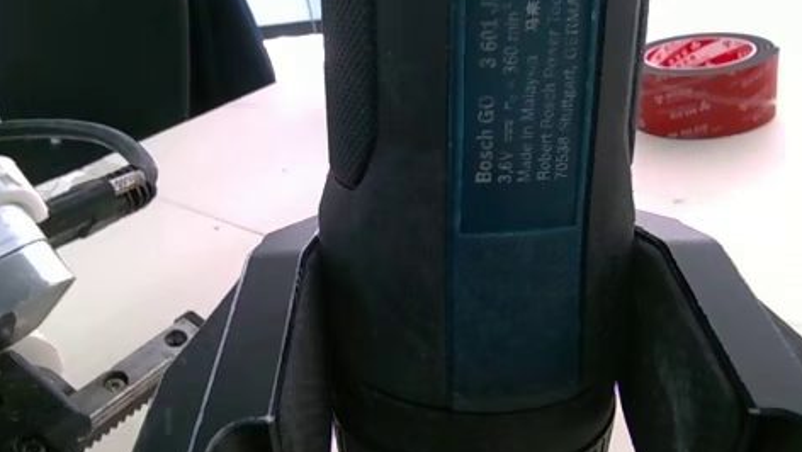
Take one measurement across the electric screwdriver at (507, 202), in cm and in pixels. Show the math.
Actual size ≈ 3.5 cm
Endpoints: (321, 202), (631, 202)
Apparent size = 631 − 321 = 310 px
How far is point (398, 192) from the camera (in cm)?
6.9
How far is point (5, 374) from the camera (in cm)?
13.4
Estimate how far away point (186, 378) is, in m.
0.063
